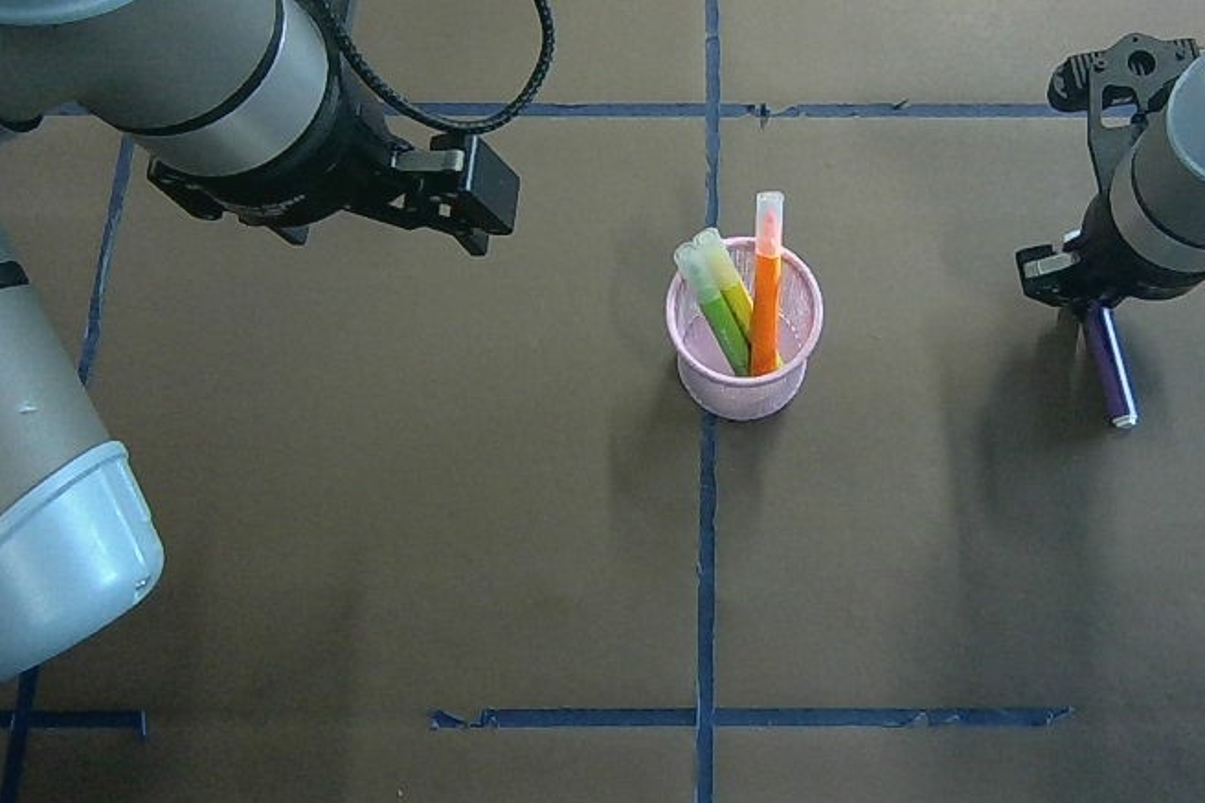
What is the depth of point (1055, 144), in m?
0.889
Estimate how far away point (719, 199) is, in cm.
86.8
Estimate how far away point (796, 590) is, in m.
0.784
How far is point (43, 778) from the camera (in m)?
0.738
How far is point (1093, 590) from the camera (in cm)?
78.7
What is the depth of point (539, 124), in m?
0.894
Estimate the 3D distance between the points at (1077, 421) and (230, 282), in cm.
56.1
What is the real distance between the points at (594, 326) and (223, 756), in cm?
33.3
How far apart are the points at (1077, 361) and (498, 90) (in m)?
0.435
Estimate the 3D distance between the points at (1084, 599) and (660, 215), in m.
0.365
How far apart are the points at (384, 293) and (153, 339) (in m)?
0.149
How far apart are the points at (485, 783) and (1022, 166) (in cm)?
52.3
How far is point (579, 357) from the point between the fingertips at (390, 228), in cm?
22.5
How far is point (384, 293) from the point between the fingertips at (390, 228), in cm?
22.9
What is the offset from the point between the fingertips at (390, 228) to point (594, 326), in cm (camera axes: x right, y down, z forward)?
7.7, 5.8, 20.9
